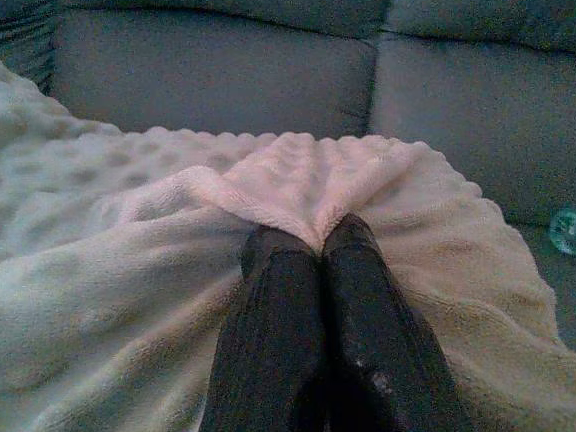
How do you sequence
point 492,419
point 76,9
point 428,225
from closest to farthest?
point 492,419
point 428,225
point 76,9

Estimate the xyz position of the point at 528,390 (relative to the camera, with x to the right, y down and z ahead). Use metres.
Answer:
(0.045, 0.033, 0.078)

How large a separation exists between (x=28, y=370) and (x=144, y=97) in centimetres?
57.2

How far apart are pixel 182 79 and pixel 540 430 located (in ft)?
1.965

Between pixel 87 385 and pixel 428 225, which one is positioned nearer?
pixel 87 385

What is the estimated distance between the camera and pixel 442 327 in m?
0.089

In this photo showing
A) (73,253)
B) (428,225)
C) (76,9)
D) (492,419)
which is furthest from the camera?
(76,9)

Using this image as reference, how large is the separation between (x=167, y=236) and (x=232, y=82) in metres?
0.534

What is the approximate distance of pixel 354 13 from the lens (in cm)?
57.5

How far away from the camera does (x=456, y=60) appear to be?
1.903 feet

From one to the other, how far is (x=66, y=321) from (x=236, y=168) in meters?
0.068

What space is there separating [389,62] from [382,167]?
50.4cm

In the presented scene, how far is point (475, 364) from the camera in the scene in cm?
8.2

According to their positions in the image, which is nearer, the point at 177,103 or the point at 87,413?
the point at 87,413

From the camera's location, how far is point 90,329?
85 mm

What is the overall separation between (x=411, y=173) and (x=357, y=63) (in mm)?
489

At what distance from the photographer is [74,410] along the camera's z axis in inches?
3.02

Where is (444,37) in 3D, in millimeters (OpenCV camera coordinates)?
(227, -260, 583)

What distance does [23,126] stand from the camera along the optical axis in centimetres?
16.2

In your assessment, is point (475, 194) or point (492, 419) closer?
point (492, 419)

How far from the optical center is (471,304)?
0.092 meters

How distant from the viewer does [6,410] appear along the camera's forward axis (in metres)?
0.078

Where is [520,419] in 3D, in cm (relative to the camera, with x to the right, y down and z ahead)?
(4.0, 3.5, 7.2)
